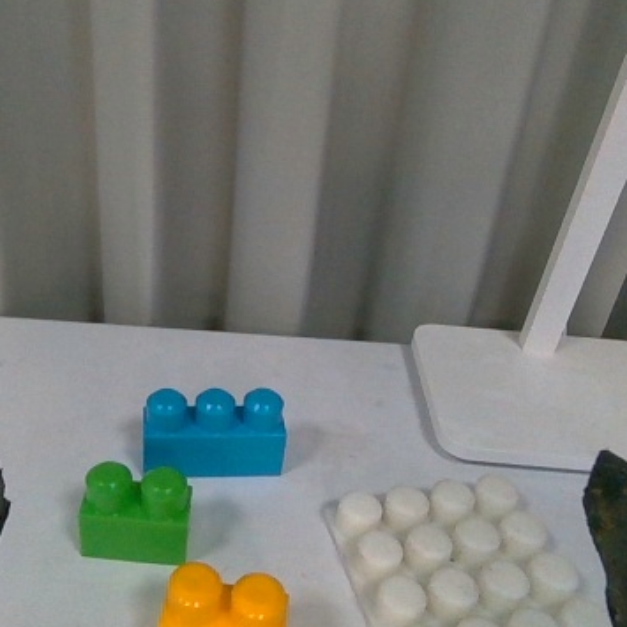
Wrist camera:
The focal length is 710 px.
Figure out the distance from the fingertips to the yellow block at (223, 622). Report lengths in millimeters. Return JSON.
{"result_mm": 281}
